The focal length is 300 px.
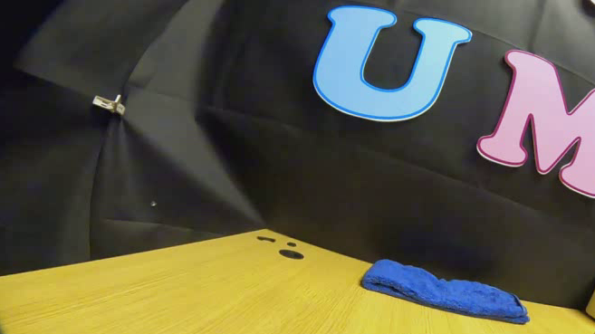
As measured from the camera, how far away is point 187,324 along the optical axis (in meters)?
0.249

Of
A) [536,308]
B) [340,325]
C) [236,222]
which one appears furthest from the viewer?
[236,222]

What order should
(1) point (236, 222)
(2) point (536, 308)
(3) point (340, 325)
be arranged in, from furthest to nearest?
(1) point (236, 222) → (2) point (536, 308) → (3) point (340, 325)

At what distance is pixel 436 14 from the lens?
60.1 centimetres

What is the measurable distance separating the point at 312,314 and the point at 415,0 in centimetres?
82.1

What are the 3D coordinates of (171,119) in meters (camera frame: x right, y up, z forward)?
(-0.347, 0.153, 0.717)

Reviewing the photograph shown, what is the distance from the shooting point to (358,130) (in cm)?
66.9

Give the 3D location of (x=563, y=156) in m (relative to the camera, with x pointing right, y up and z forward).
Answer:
(0.597, 0.062, 0.473)

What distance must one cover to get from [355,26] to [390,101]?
25.4cm

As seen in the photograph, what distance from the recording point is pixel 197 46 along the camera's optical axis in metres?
0.730

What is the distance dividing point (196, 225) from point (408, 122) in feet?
2.014

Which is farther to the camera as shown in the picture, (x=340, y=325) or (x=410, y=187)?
(x=410, y=187)

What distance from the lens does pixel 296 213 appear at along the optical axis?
0.747 meters

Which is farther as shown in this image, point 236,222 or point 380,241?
point 236,222

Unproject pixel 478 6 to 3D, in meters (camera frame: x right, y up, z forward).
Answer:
(0.400, 0.521, 0.562)

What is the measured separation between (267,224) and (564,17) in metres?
1.097

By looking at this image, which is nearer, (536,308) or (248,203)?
(536,308)

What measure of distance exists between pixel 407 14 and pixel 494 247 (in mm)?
704

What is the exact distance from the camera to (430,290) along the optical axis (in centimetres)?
47.3

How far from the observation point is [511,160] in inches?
20.72

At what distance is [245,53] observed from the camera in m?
0.743

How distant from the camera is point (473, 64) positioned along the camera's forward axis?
0.568 m

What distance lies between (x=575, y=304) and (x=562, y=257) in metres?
0.192
